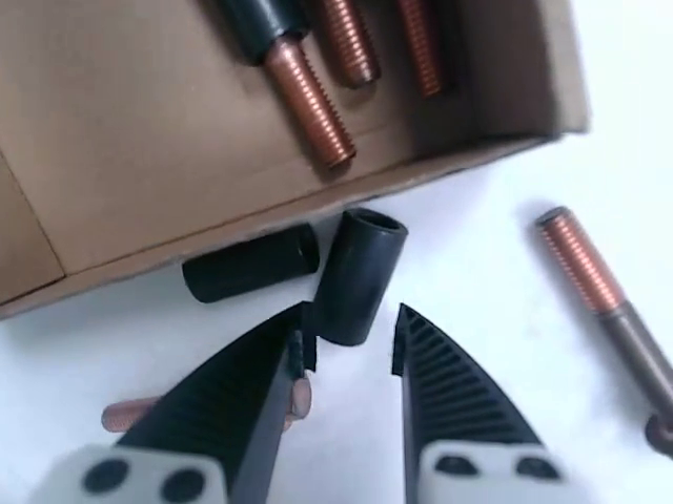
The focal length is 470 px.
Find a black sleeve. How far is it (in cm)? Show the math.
Position in the image: (358, 276)
Opposite edges: (327, 340), (379, 212)
Size in pixels = √((379 − 327)² + (340 − 212)²) = 138 px
Physical size ≈ 3.9 cm
Depth = focal length × physical size ÷ size in pixels = 470 × 3.9 ÷ 138 = 13.3 cm
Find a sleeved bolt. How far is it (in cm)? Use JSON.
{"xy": [304, 95], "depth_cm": 11.8}
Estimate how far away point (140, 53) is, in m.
0.131
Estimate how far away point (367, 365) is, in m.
0.147
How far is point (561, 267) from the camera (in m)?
0.129
